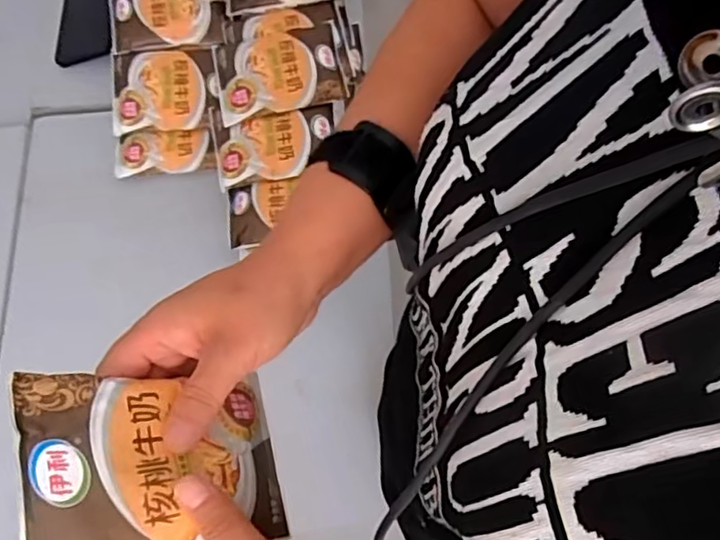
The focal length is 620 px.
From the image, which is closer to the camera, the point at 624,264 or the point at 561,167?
the point at 624,264

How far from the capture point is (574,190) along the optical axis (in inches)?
8.36

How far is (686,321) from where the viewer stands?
182 millimetres

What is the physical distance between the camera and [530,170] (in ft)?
0.784

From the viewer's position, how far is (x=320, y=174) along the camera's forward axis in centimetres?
36.2

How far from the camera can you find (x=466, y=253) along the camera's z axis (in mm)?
269

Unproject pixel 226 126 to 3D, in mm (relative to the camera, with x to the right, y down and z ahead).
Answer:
(-138, -146, 679)

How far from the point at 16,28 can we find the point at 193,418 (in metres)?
1.240

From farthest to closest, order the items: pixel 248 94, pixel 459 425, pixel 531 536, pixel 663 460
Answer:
1. pixel 248 94
2. pixel 459 425
3. pixel 531 536
4. pixel 663 460

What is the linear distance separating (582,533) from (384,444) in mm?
311

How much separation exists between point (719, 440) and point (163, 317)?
0.841ft

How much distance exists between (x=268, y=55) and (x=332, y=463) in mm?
425

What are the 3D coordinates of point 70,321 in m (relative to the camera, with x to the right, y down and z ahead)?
(-0.311, 0.059, 0.690)

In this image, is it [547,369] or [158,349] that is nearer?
[547,369]

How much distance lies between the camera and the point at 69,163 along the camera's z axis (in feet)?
2.449

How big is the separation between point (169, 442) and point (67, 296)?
44.7 cm

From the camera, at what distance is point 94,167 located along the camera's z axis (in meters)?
0.742

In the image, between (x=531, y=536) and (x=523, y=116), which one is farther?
(x=523, y=116)

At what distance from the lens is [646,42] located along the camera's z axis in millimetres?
202

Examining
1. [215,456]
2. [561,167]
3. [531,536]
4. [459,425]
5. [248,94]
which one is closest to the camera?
[531,536]

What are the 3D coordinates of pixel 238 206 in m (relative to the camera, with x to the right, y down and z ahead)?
(-0.124, -0.063, 0.662)

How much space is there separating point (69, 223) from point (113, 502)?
0.495 metres

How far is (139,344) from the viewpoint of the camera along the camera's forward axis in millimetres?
320
